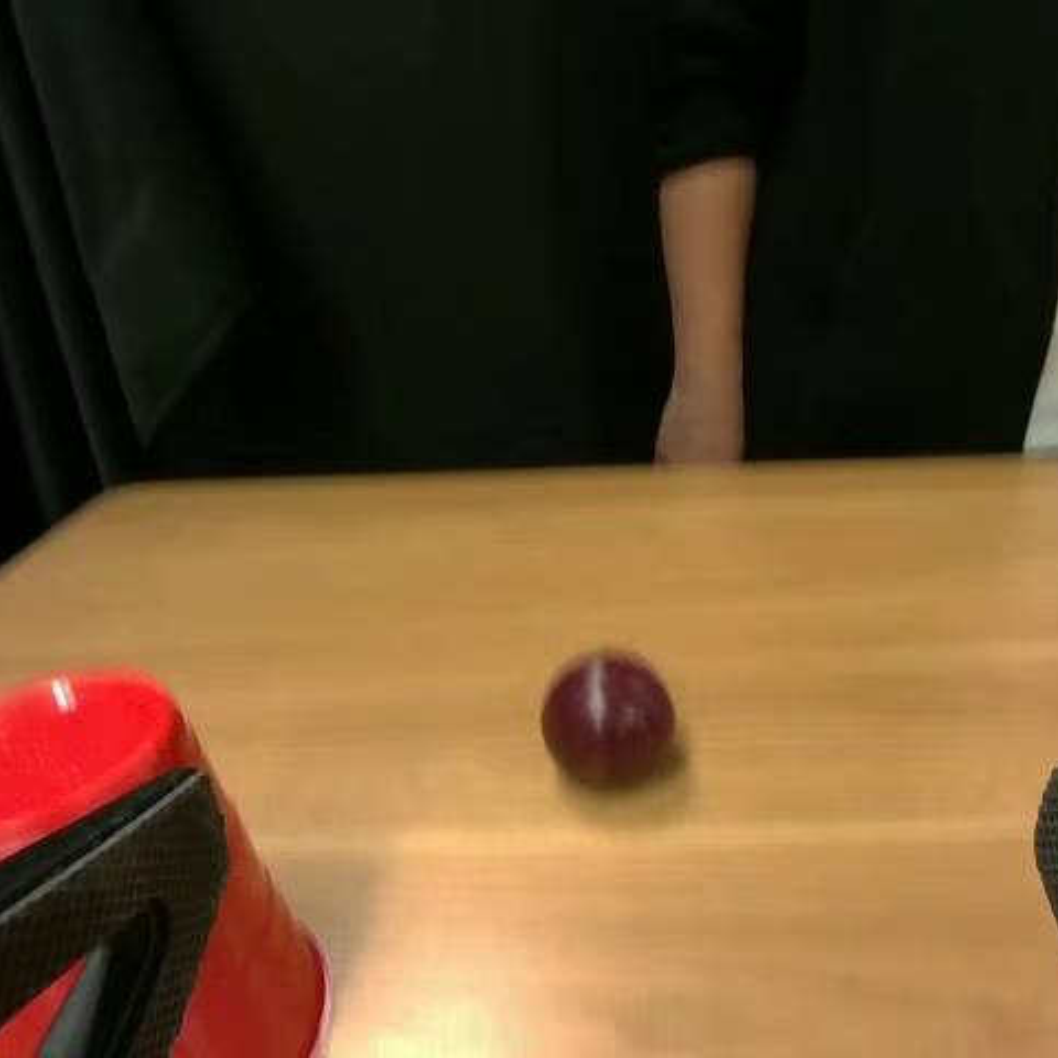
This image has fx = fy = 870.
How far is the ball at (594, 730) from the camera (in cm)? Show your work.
Physical span ~ 5.2 cm
Edges: (549, 753), (669, 693)
Span in pixels = sqrt((669 - 549)**2 + (753 - 693)**2) = 134 px
Depth = focal length * physical span / span in pixels = 870 * 5.2 / 134 = 33.8 cm
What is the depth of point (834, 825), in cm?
31.9
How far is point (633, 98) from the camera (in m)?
0.610
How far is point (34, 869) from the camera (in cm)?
6.6
